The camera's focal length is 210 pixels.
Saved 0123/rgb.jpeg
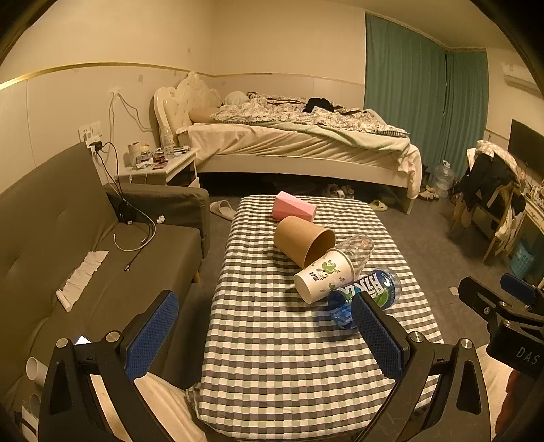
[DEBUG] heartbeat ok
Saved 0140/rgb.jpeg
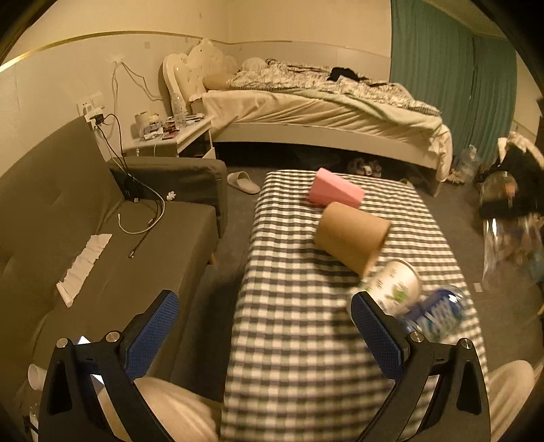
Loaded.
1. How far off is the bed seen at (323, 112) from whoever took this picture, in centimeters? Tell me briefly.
112.2 cm from the camera.
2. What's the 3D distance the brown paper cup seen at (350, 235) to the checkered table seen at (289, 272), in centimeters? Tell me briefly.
About 9.9 cm apart.
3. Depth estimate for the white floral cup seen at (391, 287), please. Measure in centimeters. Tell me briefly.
Maybe 19.6 cm.
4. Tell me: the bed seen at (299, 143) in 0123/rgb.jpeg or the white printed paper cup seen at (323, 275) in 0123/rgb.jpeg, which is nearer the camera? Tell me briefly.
The white printed paper cup is nearer the lens.
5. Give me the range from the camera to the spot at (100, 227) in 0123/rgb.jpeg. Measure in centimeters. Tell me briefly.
Approximately 74.3 cm.
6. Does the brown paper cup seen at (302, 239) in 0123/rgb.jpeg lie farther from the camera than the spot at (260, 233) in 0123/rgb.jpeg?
no
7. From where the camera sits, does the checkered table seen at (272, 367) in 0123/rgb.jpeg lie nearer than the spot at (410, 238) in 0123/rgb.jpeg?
yes
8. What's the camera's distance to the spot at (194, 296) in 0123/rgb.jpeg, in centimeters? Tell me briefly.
About 91.4 cm.
